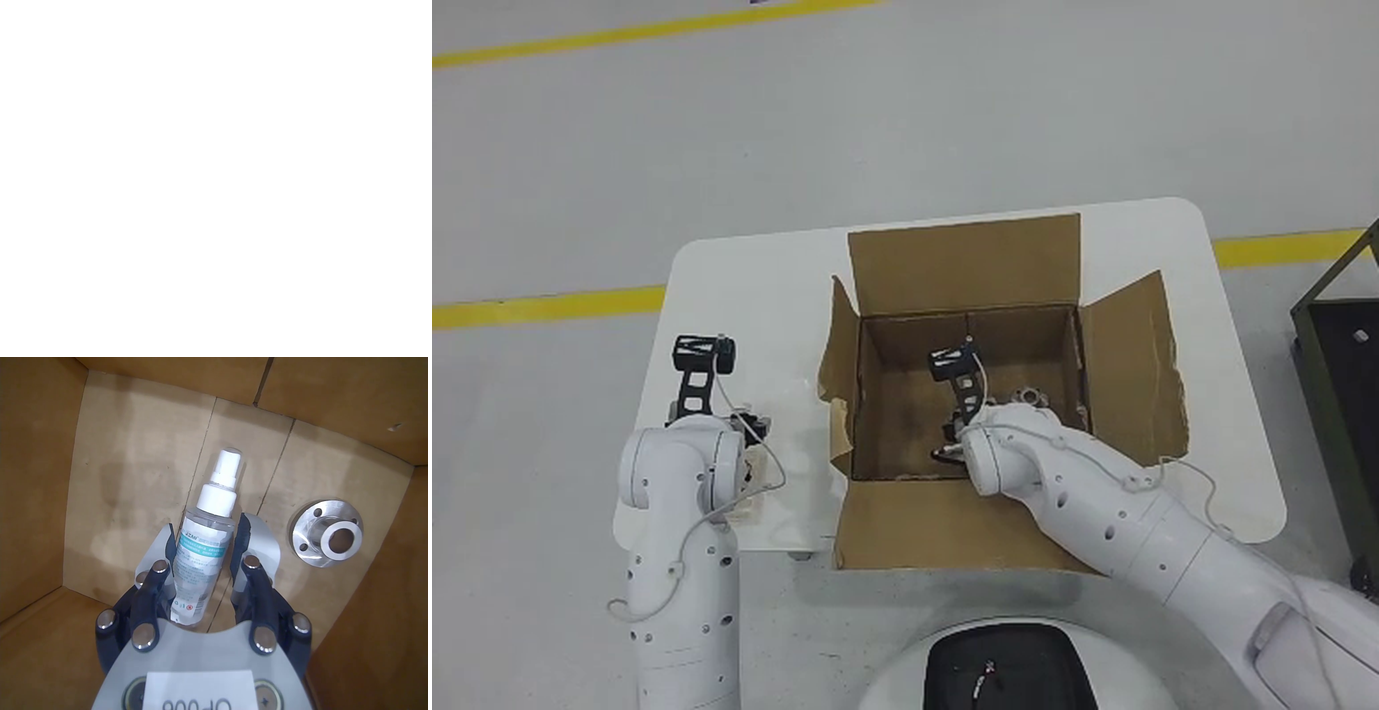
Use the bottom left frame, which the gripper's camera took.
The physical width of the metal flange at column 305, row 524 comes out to 6.0 cm.
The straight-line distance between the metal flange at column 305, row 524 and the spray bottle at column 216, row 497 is 7.7 cm.
